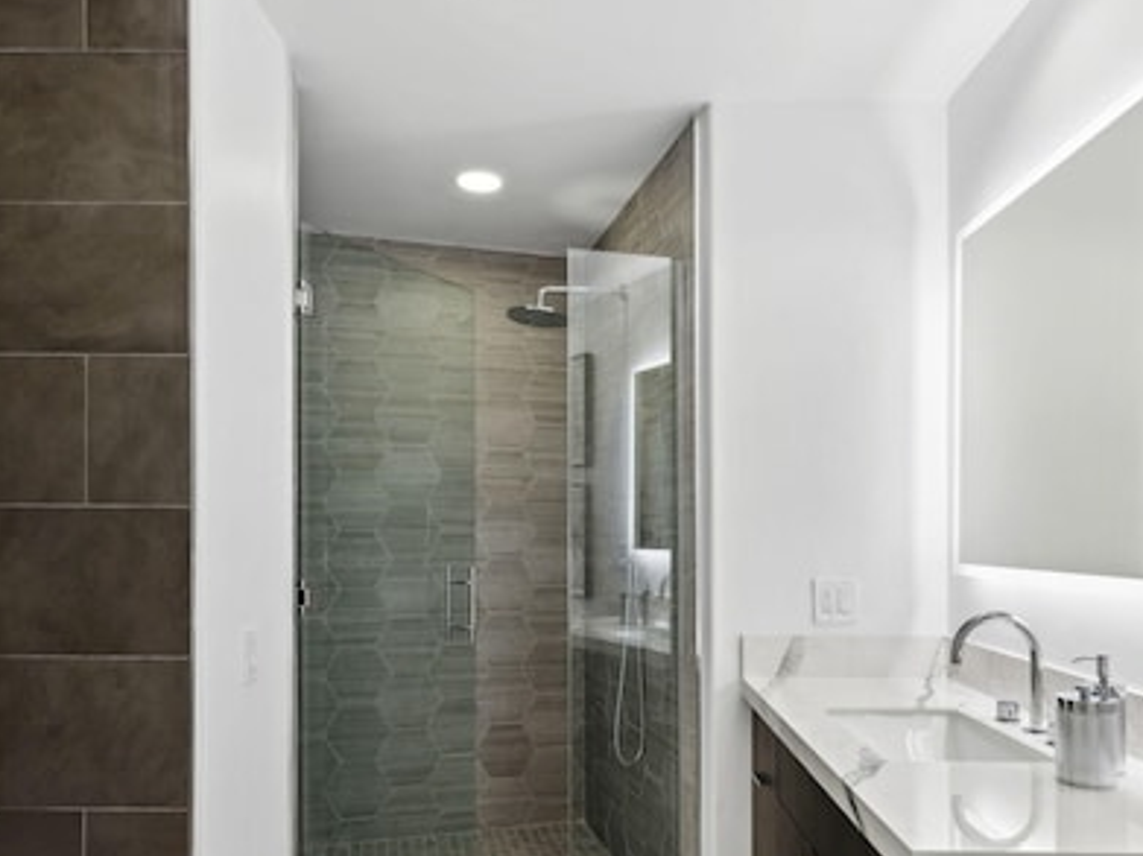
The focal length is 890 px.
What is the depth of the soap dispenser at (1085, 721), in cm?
142.9
